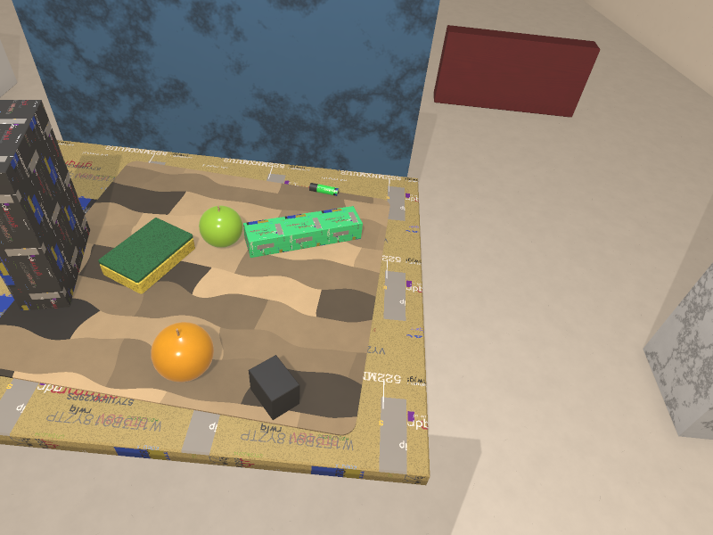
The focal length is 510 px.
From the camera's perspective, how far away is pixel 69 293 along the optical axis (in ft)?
2.221

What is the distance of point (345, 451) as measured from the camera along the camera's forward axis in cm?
57.2

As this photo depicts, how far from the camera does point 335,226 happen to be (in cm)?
78.3

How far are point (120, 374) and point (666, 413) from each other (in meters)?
1.508

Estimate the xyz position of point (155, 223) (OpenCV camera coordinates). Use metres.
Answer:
(-0.298, -0.065, 0.761)

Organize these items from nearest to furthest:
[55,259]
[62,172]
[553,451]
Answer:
[55,259]
[62,172]
[553,451]

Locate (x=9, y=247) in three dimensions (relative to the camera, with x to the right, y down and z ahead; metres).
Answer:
(-0.400, -0.023, 0.592)

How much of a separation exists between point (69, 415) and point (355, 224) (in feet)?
1.479

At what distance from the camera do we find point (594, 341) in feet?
5.463

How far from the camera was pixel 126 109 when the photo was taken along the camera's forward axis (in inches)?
46.83

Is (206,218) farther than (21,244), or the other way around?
(206,218)

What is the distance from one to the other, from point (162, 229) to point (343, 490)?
831 mm

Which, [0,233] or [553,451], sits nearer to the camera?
[0,233]

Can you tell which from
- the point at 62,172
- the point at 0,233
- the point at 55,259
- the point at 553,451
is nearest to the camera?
the point at 0,233

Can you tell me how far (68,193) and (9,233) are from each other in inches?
5.31

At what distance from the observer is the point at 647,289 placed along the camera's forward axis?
6.100 ft

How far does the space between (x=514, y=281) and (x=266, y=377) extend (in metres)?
1.419

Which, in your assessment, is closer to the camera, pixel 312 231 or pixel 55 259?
pixel 55 259

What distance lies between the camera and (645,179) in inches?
93.41

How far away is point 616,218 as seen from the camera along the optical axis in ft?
7.041

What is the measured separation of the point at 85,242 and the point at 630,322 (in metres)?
1.666

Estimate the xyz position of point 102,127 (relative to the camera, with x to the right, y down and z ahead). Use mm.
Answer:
(-605, -335, 1227)

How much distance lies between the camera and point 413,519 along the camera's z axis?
123.1cm
